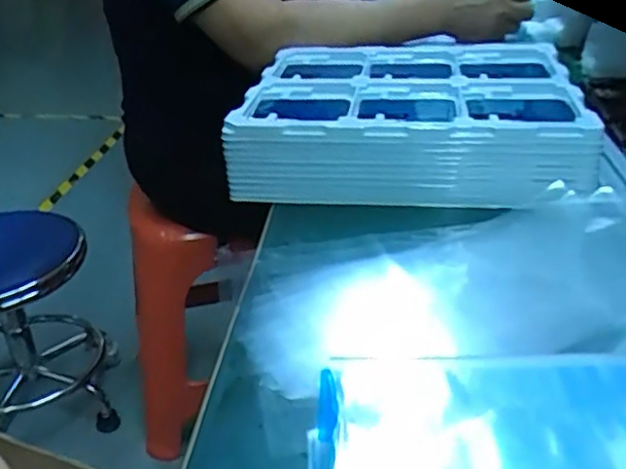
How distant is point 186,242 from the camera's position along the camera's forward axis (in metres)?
1.090

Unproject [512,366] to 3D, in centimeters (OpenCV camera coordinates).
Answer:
(10.0, 6.6, 33.3)

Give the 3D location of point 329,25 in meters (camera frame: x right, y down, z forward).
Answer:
(0.020, -0.252, 0.798)

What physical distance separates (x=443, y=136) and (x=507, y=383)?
27.2 centimetres

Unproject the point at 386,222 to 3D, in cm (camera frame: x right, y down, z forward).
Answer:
(6.3, -1.0, 56.8)

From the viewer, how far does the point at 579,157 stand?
53.8 centimetres

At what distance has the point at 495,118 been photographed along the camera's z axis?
573mm

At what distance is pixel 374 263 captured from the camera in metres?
0.500

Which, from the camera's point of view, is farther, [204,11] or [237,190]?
[204,11]

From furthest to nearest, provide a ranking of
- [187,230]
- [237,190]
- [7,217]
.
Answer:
[7,217] > [187,230] > [237,190]

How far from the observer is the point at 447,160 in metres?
0.557

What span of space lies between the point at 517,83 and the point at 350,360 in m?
0.395

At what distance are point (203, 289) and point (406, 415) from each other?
118.6 centimetres

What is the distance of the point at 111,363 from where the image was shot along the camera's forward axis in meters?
1.460

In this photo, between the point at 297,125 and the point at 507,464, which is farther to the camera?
the point at 297,125

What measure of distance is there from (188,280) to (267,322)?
689 millimetres

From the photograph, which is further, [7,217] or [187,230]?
[7,217]

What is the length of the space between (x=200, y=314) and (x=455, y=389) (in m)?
1.231

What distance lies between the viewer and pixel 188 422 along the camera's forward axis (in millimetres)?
1180

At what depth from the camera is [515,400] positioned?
31.5cm

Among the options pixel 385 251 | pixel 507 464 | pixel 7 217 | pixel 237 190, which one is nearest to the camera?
pixel 507 464

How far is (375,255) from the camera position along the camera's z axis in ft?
1.693

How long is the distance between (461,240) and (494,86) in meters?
0.197
